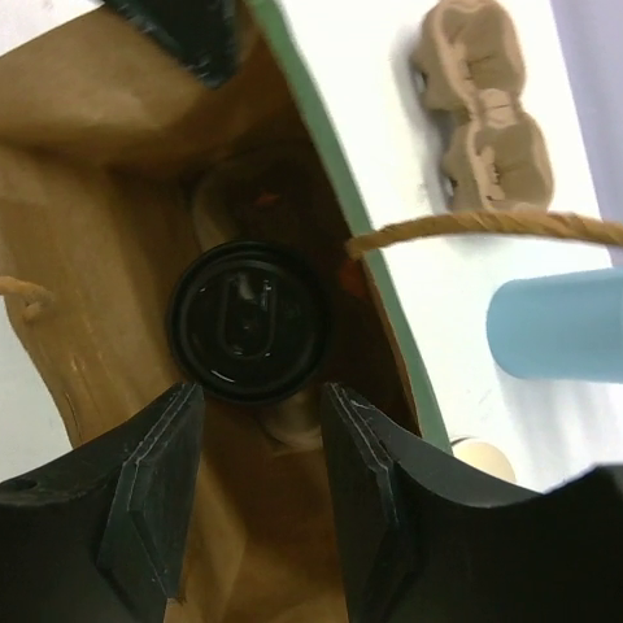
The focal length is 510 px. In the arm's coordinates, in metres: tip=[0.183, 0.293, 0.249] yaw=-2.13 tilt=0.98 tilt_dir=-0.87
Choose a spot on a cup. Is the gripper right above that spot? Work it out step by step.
Cup: pixel (575, 325)
Spot straight below the gripper: (117, 348)
Gap right in the picture ≈ 0.369 m
Gap up in the picture ≈ 0.020 m
Picture right, in the arm's axes = (cos(yaw), sin(yaw)) = (cos(-2.13), sin(-2.13)) = (-0.531, -0.848)
Picture up, in the arm's axes = (-sin(yaw), cos(yaw)) = (0.848, -0.531)
Move = gap right * picture right + gap up * picture up = 0.369 * (-0.531, -0.848) + 0.020 * (0.848, -0.531) = (-0.179, -0.324) m
Target = tip + move = (0.183, 0.293) + (-0.179, -0.324) = (0.004, -0.031) m
Distance to move = sqrt((-0.179)^2 + (-0.324)^2) = 0.370 m
Lined up (within 0.02 m)? 0.370 >= 0.02, so no
